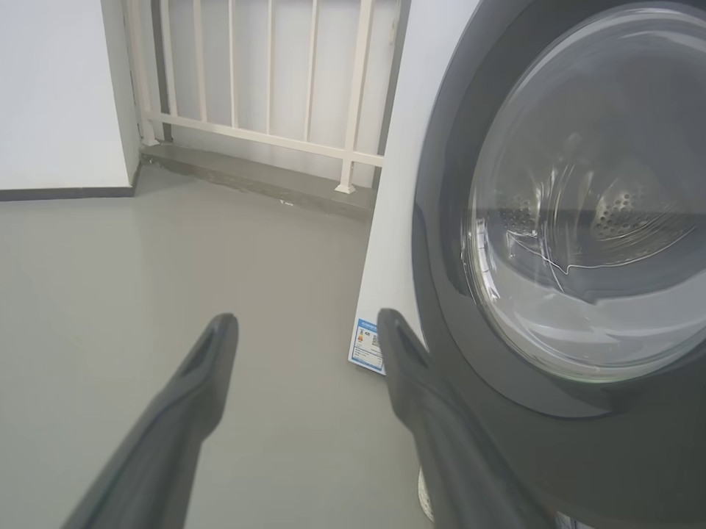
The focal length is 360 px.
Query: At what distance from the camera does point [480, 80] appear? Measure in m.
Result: Maybe 0.421m.
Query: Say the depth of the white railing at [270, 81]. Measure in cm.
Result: It's 121.2cm away.
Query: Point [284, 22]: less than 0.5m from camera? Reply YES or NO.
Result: NO
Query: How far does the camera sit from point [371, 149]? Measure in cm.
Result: Roughly 126.9cm from the viewpoint.
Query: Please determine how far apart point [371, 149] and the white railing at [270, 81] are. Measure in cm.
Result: 42.0cm or so.
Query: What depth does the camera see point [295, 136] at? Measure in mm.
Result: 1316mm.
